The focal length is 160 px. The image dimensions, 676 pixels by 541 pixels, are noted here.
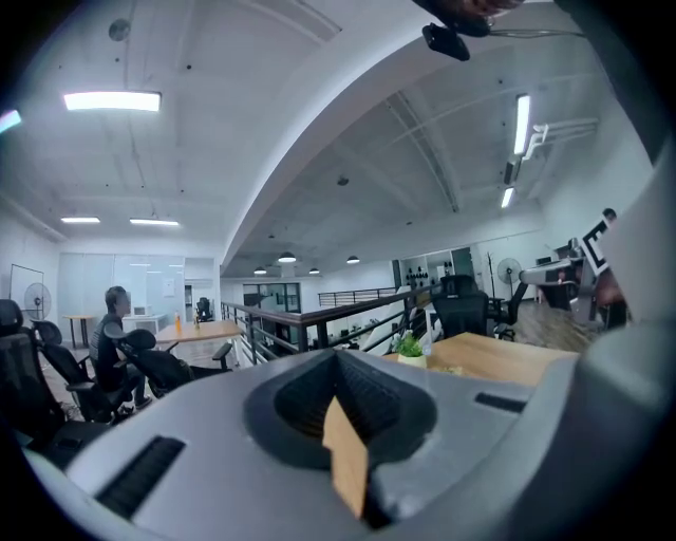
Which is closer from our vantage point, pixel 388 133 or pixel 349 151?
pixel 388 133

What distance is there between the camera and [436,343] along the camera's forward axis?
82.2cm

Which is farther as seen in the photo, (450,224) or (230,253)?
(450,224)

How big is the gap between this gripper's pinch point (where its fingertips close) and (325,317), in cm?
93.4

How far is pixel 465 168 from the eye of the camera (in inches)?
105.50

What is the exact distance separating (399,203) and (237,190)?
4328 millimetres

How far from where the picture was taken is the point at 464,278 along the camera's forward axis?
1046 mm

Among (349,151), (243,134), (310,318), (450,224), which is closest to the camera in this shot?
(310,318)

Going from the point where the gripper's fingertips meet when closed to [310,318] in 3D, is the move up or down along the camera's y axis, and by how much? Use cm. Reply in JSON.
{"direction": "down", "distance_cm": 24.1}

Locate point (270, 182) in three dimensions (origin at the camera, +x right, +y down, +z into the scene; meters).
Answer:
(-0.596, -0.796, 1.283)

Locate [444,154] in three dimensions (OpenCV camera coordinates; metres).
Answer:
(2.123, -2.275, 2.390)

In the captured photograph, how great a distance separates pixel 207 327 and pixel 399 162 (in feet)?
14.124

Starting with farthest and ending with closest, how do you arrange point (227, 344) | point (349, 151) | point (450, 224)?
point (450, 224) > point (349, 151) > point (227, 344)

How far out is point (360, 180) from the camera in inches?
128.10

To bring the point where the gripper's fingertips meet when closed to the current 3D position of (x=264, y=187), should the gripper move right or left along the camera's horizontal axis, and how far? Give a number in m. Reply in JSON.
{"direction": "left", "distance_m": 0.691}

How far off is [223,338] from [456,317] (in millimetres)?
2230

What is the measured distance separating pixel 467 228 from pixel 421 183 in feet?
8.790

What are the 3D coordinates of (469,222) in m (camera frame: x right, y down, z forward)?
(4.552, -1.624, 4.423)

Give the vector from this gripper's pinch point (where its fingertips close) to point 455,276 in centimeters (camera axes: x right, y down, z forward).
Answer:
(92.1, -0.2, 96.6)

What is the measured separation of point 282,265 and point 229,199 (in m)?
3.005

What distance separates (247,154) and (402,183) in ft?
11.129

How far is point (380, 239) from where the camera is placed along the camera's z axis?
5.674 metres

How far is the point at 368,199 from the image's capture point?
402.2 centimetres

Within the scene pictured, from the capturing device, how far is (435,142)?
6.940ft

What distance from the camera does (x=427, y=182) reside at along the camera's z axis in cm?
333.5

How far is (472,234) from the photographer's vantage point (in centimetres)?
435.1

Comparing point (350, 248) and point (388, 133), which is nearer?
point (388, 133)
